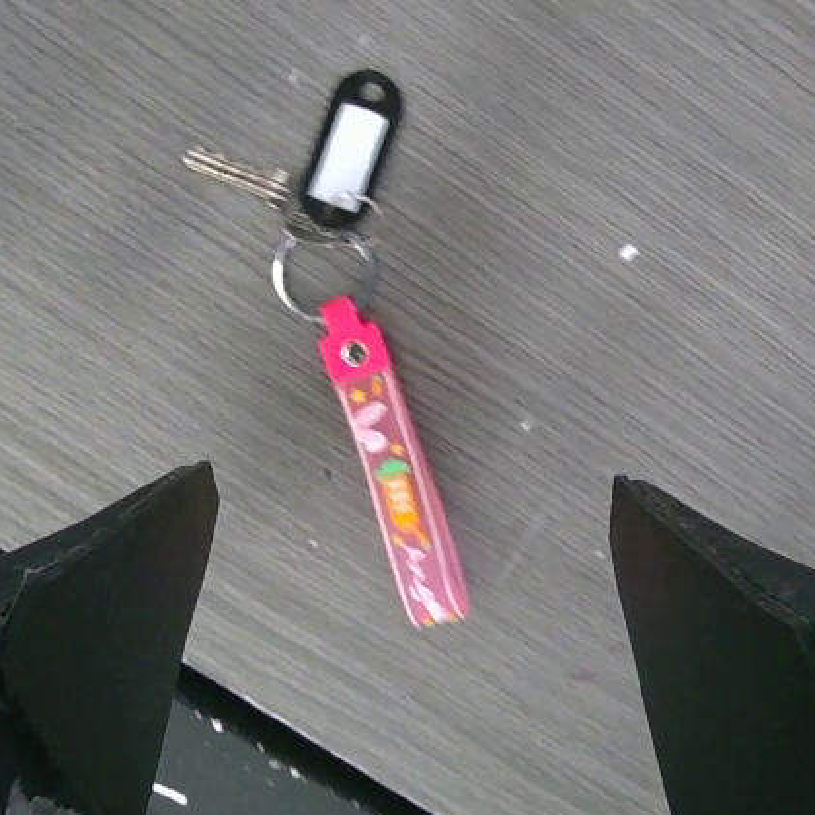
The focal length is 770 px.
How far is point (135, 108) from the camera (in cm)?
22.5
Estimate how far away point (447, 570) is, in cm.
23.2
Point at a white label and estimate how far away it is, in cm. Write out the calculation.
Position in the image: (351, 151)
Opposite edges: (332, 203), (366, 109)
Apparent size = sqrt((366 - 332)^2 + (203 - 109)^2) = 100 px
True size: about 2.9 cm
Depth = focal length * true size / apparent size = 770 * 2.9 / 100 = 22.3 cm
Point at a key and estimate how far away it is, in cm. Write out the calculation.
Position in the image: (252, 180)
Opposite edges: (191, 149), (289, 193)
Apparent size = sqrt((289 - 191)^2 + (193 - 149)^2) = 107 px
True size: about 3.2 cm
Depth = focal length * true size / apparent size = 770 * 3.2 / 107 = 23.0 cm
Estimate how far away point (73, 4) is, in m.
0.220
